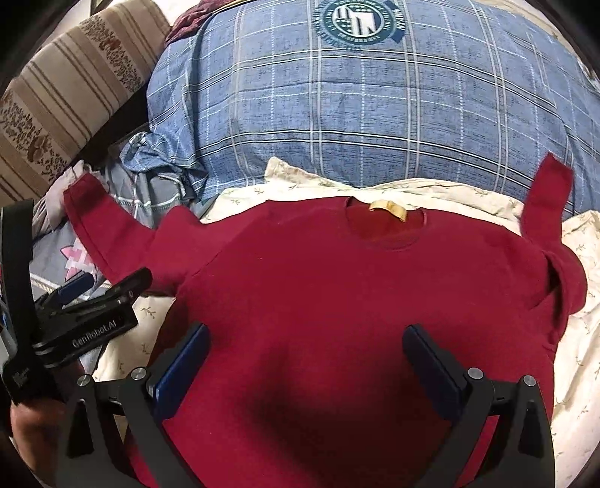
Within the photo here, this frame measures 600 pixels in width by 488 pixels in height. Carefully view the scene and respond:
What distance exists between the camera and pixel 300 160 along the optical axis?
0.358 m

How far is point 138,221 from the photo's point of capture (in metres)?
0.334

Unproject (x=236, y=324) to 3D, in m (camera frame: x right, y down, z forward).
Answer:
(-0.056, 0.055, 0.180)

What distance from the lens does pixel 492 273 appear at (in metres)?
0.163

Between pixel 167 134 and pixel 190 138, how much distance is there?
90 mm

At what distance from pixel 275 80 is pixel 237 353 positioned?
0.407m

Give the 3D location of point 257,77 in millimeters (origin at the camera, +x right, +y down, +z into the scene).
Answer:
(-84, -319, 314)

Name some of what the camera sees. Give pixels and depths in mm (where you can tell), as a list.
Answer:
- dark red long-sleeved sweater [338,293]: 182 mm
- big blue checked pillow [375,112]: 288 mm
- yellow label [390,207]: 271 mm
- cream leaf-print cloth [577,361]

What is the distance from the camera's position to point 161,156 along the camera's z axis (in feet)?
1.241

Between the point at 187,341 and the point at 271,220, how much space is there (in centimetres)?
20.0

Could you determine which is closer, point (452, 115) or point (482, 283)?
point (482, 283)

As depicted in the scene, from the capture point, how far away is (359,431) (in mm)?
112

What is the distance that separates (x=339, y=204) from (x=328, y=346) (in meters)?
0.189

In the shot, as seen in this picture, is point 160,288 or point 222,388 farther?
point 160,288

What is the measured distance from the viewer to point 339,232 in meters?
0.246

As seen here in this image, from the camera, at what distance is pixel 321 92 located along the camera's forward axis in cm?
29.6

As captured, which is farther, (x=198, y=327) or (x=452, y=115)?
(x=452, y=115)

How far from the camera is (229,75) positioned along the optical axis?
0.324 m
